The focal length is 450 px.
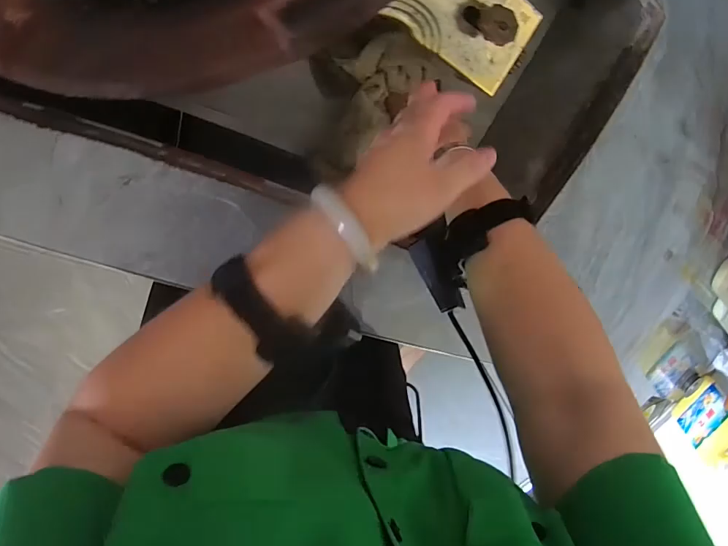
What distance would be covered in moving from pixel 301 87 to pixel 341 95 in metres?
0.071

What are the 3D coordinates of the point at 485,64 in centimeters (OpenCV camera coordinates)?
(11.2, -18.3, 35.9)

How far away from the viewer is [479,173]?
0.280 metres

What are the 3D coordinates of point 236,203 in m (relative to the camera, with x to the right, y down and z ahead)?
(-0.097, -0.054, 0.333)

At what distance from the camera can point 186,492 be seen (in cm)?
16.1

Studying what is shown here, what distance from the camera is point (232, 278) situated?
0.265 meters

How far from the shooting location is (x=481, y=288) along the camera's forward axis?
335mm

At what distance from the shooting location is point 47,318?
3.902ft

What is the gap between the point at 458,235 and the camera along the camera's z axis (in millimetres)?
354

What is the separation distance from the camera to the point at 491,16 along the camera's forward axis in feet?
1.024

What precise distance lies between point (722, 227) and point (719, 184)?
140 mm

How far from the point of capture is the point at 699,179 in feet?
1.674

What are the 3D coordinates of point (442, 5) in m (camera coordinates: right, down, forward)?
(0.071, -0.218, 0.319)

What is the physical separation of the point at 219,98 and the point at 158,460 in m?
0.394

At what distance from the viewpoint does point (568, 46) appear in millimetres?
451
